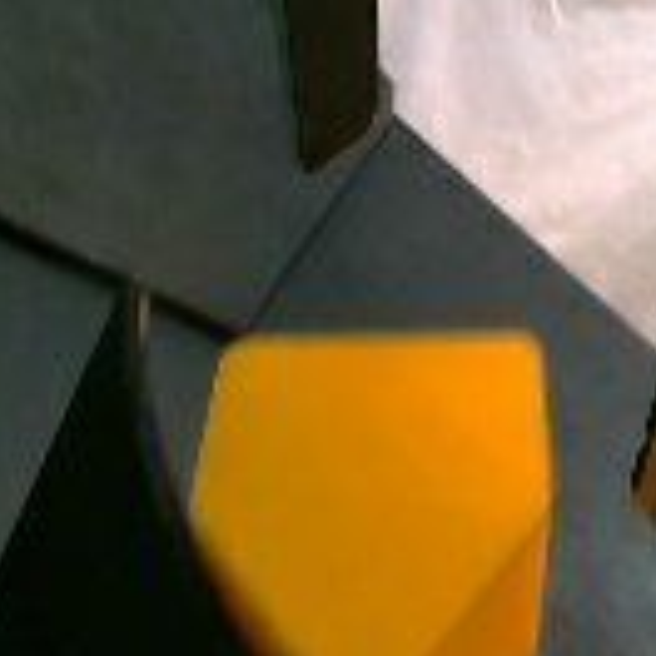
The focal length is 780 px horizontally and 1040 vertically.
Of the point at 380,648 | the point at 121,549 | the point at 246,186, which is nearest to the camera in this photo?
the point at 380,648

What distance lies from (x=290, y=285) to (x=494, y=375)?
14.42 inches

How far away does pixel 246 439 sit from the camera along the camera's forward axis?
5.76 inches

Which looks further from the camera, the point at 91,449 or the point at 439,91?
the point at 439,91

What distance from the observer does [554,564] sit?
36.7cm

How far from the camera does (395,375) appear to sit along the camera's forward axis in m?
0.150

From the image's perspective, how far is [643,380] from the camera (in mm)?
441

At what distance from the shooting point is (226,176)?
483 millimetres

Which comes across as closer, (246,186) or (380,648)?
(380,648)

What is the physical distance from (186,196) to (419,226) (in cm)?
16.5

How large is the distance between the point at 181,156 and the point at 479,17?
405mm

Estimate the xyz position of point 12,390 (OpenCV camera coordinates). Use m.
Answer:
(-0.108, 0.017, 0.286)

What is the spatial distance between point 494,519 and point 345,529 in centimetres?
2.5

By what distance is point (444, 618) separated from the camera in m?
0.119

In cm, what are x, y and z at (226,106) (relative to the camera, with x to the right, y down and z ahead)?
(-5.9, -9.8, 49.1)

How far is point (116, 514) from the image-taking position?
158 millimetres

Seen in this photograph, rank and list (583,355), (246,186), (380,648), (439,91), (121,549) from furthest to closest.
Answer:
(439,91)
(246,186)
(583,355)
(121,549)
(380,648)

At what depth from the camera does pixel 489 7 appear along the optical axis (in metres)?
0.755

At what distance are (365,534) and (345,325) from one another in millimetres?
352

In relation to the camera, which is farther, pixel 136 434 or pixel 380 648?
pixel 136 434

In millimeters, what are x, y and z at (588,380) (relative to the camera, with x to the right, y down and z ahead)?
(154, 23, 443)

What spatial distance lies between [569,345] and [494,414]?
34.2cm

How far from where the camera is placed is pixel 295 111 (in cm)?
15.4
